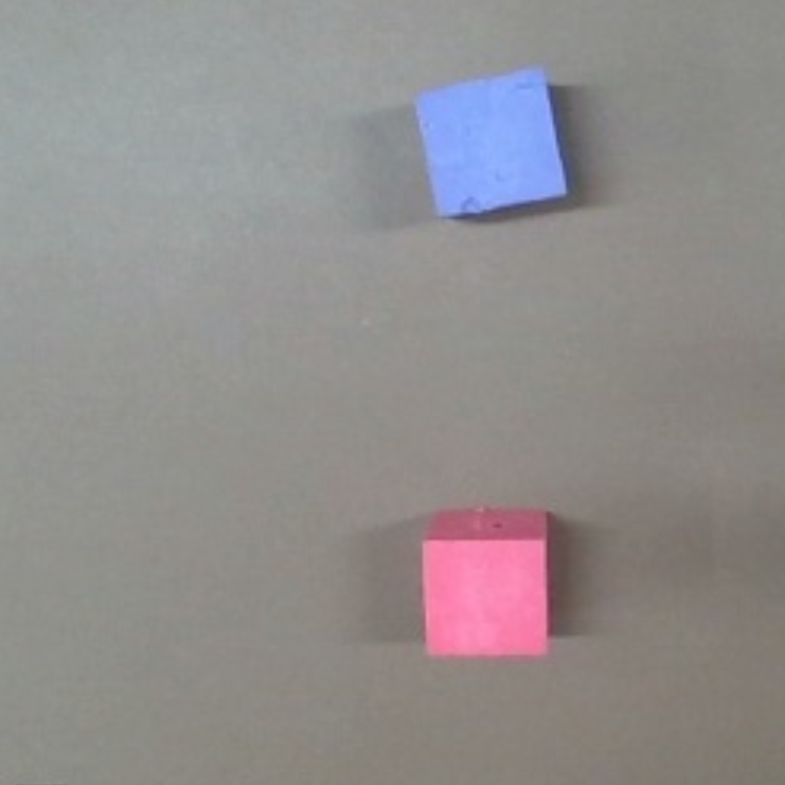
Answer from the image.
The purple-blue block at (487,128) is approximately 6 cm in width.
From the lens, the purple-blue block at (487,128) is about 57 cm away.
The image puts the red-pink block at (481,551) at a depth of 60 cm.
